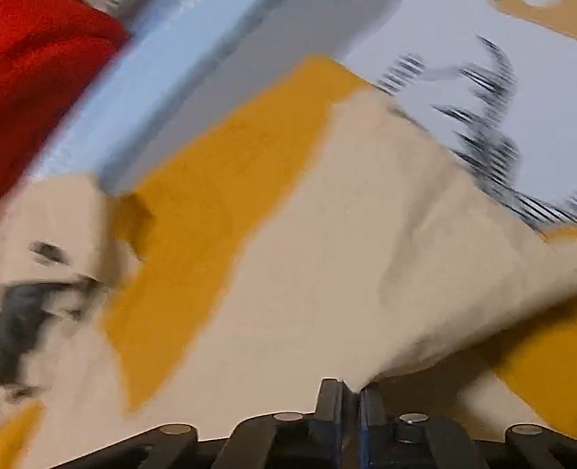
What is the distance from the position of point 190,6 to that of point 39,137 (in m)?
0.25

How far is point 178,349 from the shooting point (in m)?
0.29

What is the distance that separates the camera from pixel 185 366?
0.28 meters

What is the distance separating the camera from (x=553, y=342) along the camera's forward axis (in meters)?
0.18

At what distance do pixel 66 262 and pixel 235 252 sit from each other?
175 mm

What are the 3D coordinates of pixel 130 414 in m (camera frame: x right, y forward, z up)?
(-0.096, 0.287, -0.105)

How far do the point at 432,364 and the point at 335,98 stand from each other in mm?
198

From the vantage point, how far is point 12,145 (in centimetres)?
59.6

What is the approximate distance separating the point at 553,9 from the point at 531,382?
236 millimetres

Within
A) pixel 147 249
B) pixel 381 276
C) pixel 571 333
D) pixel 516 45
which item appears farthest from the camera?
pixel 147 249

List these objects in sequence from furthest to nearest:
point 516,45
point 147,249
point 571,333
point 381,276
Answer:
point 147,249 → point 516,45 → point 381,276 → point 571,333

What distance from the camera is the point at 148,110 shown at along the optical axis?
20.59 inches

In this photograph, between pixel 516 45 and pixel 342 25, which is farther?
pixel 342 25

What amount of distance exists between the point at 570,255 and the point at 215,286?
0.20m

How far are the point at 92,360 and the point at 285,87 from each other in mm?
242

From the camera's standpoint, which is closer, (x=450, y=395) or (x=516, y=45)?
(x=450, y=395)

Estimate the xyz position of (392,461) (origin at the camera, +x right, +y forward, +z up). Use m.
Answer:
(0.018, 0.088, -0.042)

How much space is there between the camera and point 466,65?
11.57 inches

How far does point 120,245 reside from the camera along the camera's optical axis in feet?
1.26

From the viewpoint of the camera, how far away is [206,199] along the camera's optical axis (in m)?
0.36

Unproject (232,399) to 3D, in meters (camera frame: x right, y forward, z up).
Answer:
(-0.029, 0.244, -0.080)

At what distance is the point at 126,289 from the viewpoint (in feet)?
1.15

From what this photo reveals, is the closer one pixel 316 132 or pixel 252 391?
pixel 252 391
